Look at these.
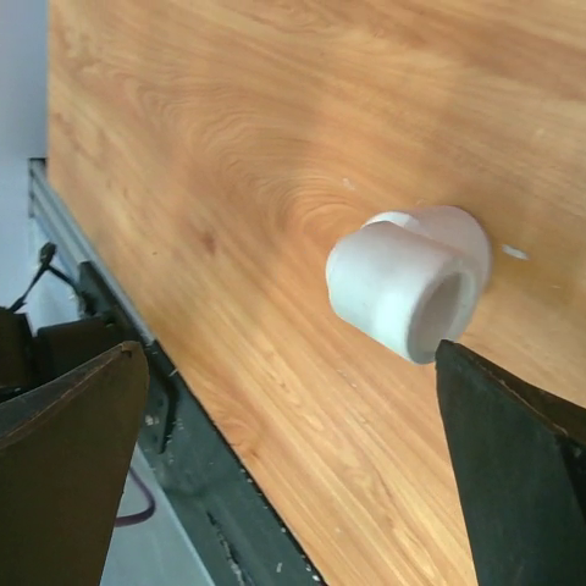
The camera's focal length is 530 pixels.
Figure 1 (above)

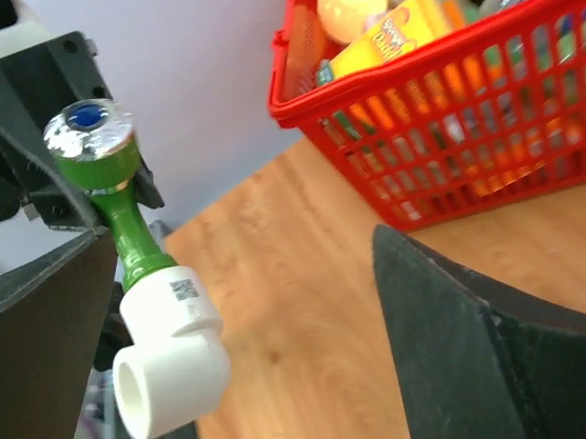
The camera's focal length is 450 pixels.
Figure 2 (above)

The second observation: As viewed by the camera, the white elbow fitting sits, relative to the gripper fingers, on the left.
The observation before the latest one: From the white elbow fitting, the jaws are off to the left as seen in the photo.
